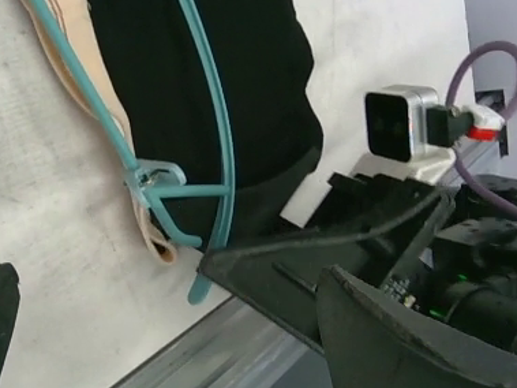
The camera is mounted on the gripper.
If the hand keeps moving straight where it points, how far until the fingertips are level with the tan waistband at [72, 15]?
Around 18 cm to go.

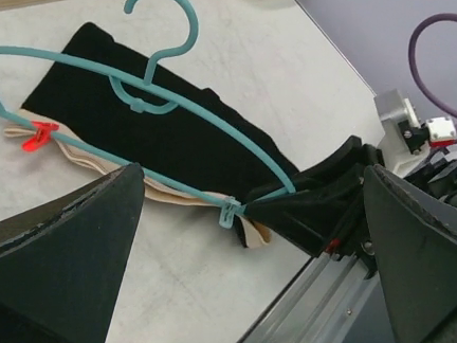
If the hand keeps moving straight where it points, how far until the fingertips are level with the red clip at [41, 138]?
Around 16 cm to go.

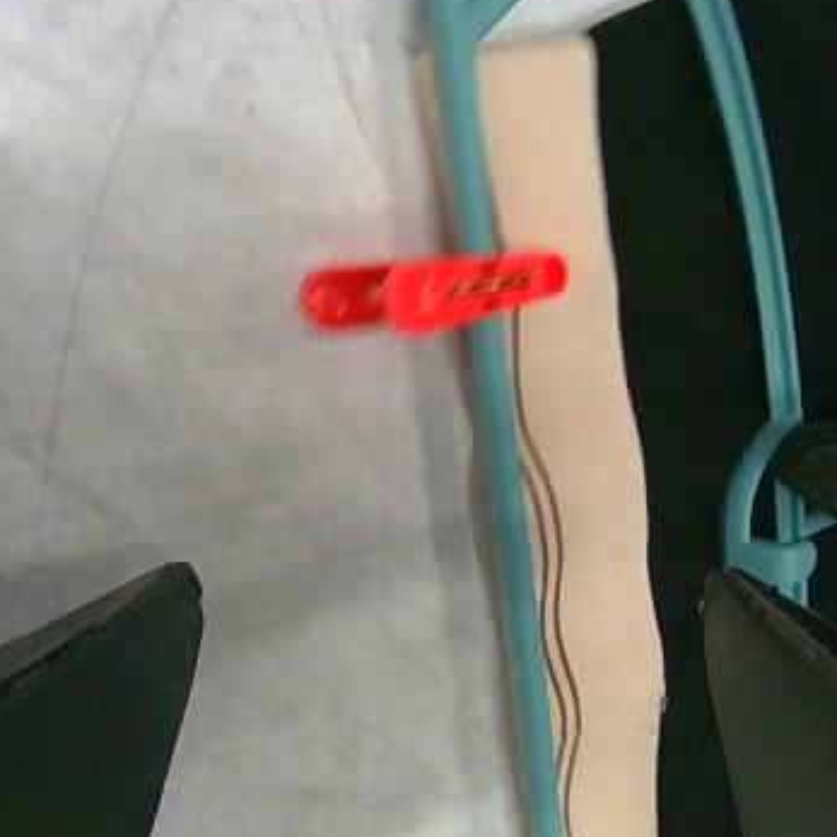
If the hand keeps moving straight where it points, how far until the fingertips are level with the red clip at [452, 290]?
Around 5 cm to go.

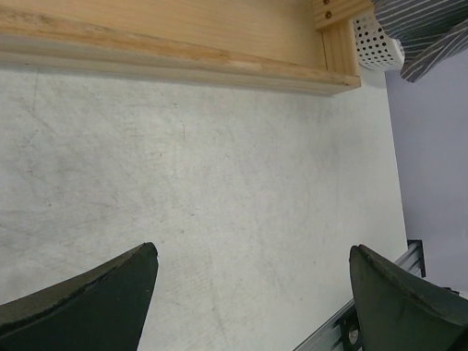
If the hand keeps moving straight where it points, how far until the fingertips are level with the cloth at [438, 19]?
Around 30 cm to go.

